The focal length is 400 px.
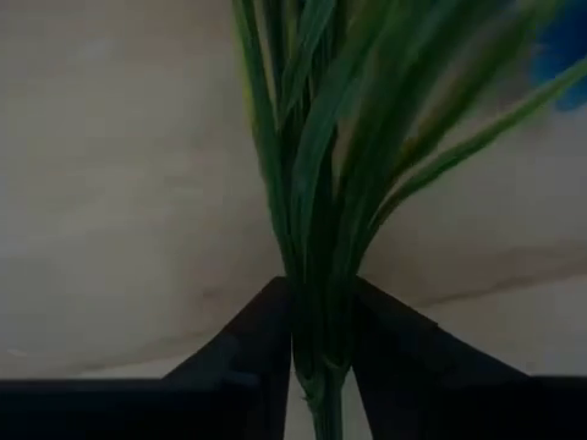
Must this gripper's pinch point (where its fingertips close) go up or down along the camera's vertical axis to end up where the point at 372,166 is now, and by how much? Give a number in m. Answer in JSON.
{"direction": "up", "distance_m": 0.034}

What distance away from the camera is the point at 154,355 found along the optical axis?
0.423 ft

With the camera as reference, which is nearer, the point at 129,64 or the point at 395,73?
the point at 395,73

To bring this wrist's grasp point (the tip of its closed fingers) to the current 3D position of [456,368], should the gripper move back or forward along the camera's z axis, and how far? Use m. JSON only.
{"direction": "back", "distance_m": 0.051}

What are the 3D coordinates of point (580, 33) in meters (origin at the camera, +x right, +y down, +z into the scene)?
(0.074, -0.048, 0.103)

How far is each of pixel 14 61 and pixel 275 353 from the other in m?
0.132

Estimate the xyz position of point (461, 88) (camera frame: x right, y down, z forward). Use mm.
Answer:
(47, -37, 113)

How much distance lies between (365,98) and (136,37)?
7.6 cm

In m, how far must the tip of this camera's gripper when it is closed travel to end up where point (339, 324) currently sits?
0.011

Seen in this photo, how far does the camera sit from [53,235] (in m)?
0.129

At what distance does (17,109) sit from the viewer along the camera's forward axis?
0.128 m

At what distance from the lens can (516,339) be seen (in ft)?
0.397

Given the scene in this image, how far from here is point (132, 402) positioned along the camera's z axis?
3.5 centimetres

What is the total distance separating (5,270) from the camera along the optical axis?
0.429ft

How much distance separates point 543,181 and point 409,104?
0.162 ft

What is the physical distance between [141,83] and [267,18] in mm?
47

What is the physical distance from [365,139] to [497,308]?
0.218 ft

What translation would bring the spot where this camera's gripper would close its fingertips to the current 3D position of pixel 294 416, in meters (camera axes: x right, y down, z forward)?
(-0.007, 0.041, 0.013)

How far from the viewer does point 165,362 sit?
0.129m

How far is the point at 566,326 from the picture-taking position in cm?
12.0

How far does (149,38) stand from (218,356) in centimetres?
10.6

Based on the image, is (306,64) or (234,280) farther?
(234,280)

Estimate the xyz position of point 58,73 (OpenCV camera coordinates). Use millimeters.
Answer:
(-77, -48, 126)

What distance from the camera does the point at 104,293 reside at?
0.129 m
